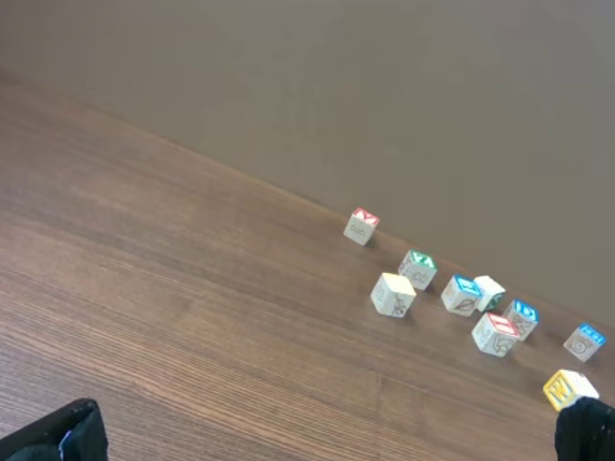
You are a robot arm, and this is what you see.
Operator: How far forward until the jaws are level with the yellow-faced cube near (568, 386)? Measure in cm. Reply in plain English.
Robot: To be level with the yellow-faced cube near (568, 386), the gripper must still advance 27.6 cm.
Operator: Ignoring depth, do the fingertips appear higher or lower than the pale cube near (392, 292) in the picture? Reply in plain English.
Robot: The fingertips are lower in the picture.
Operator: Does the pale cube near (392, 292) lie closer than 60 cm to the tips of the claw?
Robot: Yes
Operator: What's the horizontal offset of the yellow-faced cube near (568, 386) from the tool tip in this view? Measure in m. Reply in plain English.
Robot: Measured sideways from the fingers, the position of the yellow-faced cube near (568, 386) is 0.216 m right.
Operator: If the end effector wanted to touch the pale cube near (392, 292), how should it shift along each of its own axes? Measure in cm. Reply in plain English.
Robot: Using the gripper's own axes, the move from the fingertips to the pale cube near (392, 292) is 5.1 cm right, 16.3 cm down and 32.6 cm forward.
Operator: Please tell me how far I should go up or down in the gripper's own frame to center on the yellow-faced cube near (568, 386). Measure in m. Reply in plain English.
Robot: The TCP, moving up or down in the gripper frame to center on the yellow-faced cube near (568, 386), needs to go 0.236 m down.
